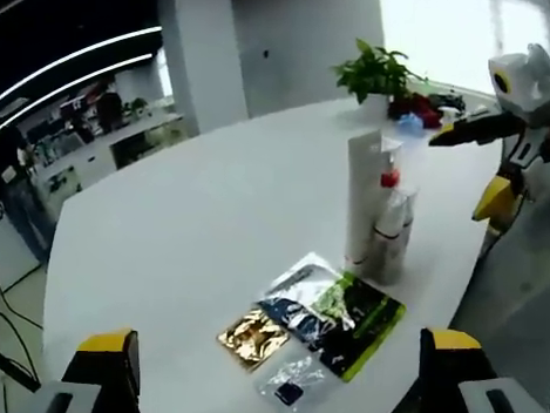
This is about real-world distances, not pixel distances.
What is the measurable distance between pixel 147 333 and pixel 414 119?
0.999 meters

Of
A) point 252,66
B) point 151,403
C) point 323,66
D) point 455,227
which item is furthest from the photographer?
point 252,66

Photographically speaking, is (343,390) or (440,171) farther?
(440,171)

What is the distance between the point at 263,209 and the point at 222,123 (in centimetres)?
258.8

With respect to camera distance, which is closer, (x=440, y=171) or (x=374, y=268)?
(x=374, y=268)

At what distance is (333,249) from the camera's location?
0.360 metres

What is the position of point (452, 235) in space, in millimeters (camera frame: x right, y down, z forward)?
(300, 42, 342)

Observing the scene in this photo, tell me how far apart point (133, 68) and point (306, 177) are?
17.451 feet

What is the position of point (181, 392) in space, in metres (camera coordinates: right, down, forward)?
(-0.100, 0.195, 0.195)

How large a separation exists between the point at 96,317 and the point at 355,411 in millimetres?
376

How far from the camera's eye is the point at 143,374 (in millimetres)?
211

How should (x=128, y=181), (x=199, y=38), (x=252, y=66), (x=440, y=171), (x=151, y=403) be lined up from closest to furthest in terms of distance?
(x=151, y=403) → (x=440, y=171) → (x=128, y=181) → (x=199, y=38) → (x=252, y=66)

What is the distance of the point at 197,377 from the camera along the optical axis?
21.2cm

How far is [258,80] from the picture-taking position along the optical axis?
3.126 meters

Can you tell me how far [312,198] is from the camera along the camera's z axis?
49.0cm

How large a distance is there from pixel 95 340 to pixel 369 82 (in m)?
1.065

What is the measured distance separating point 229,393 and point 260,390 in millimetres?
33

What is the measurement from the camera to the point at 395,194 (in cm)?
24.9

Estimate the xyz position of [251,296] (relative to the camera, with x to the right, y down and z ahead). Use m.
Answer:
(-0.030, 0.115, 0.304)

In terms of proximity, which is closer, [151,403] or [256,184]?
[151,403]

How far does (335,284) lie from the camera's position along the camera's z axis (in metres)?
0.300

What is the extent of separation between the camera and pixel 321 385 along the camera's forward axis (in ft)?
0.635

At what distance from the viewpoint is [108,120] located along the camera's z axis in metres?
2.845
